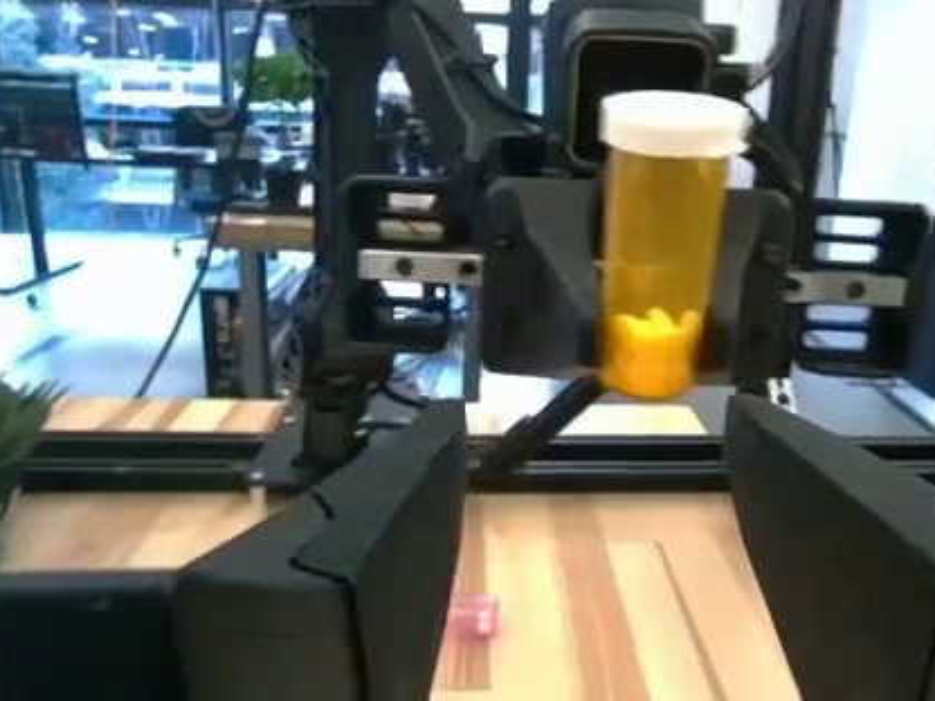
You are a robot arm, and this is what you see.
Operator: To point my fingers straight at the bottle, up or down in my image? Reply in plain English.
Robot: The gripper should go up.
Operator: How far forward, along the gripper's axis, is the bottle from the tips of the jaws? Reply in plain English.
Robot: Around 3.9 centimeters forward.
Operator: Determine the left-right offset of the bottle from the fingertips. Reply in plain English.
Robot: My estimate is 1.6 centimeters right.
